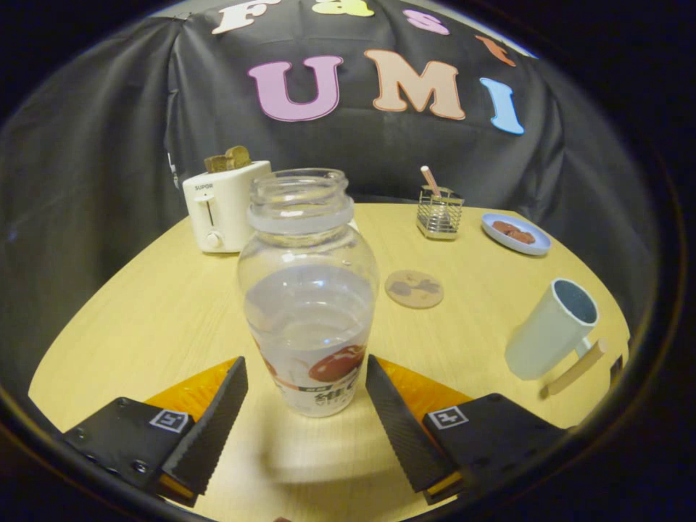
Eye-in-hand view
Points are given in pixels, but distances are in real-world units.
Between point (333, 365) and point (217, 280), the distance is 11.5 inches.
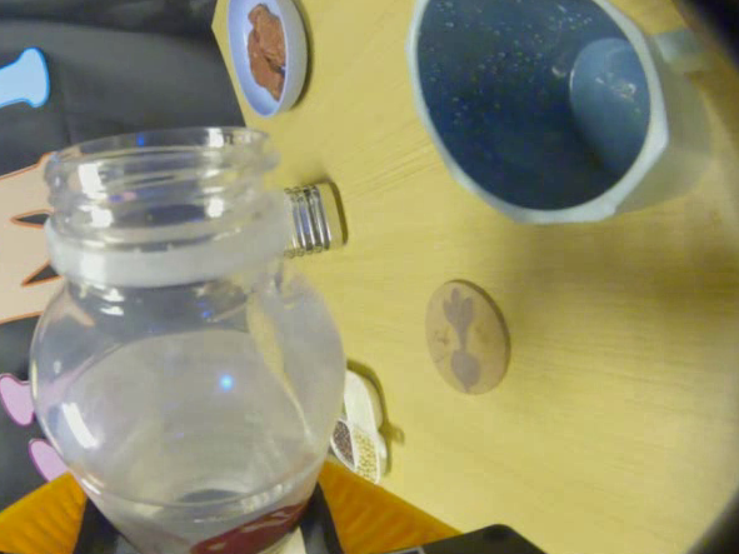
Between point (20, 45) and point (224, 428), the distance is 38.2 inches.
